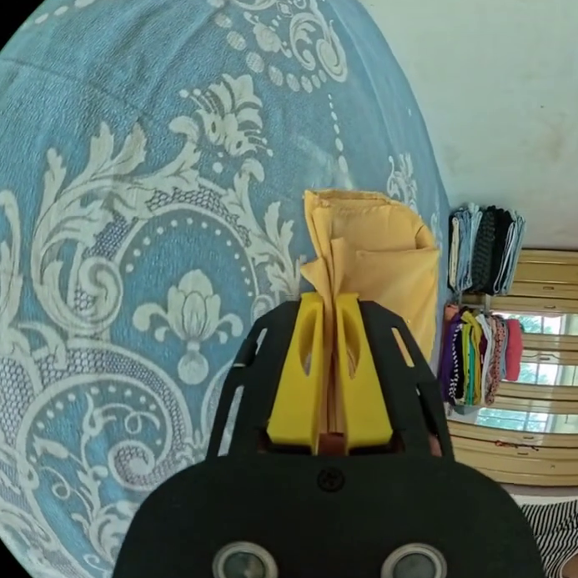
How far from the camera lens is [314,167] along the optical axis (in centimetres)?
19.9

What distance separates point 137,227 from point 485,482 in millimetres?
164

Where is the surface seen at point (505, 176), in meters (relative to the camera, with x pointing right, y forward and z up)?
(0.899, 0.655, 0.516)

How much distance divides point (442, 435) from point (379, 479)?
27 mm

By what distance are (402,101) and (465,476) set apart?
62.8 cm

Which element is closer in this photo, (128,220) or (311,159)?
(128,220)

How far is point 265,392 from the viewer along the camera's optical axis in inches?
2.90

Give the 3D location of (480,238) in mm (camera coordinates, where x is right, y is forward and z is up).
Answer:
(882, 840, 257)

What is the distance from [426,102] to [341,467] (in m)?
0.86

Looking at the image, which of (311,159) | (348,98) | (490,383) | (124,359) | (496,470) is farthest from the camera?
(496,470)

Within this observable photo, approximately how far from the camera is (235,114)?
0.445 ft

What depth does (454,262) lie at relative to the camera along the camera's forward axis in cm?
90.0

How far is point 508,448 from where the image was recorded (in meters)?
0.98

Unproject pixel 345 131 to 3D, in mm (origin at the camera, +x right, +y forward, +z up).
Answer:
(59, 236, 187)

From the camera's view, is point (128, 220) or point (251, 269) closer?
point (128, 220)

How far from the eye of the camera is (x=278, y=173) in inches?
6.65

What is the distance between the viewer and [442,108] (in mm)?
493

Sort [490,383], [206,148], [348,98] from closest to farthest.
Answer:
[206,148]
[348,98]
[490,383]

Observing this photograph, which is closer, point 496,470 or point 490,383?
point 490,383

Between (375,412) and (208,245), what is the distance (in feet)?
0.39

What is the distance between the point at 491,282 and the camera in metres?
0.80

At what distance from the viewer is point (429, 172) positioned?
1.984ft

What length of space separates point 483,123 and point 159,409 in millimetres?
992
